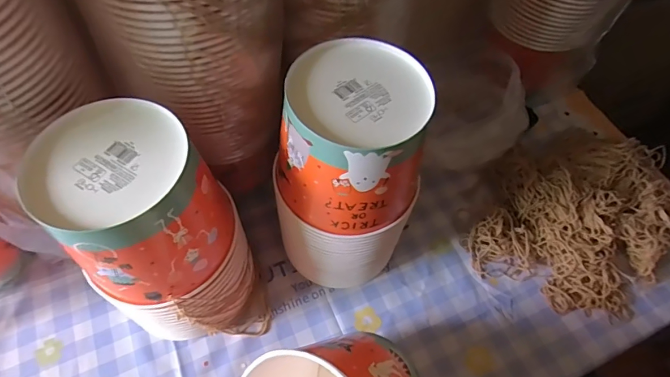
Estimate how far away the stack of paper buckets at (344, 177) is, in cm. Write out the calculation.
Edge pixels: (366, 38), (334, 288)
Actual size ≈ 29.3 cm
Size in pixels = √((366 - 334)² + (288 - 38)²) = 252 px
Focal length ≈ 410 px
Depth = focal length × actual size / size in pixels = 410 × 29.3 / 252 = 47.7 cm
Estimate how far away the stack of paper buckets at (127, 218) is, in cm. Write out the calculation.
Edge pixels: (90, 102), (247, 334)
Actual size ≈ 30.3 cm
Size in pixels = √((247 - 90)² + (334 - 102)²) = 280 px
Depth = focal length × actual size / size in pixels = 410 × 30.3 / 280 = 44.4 cm
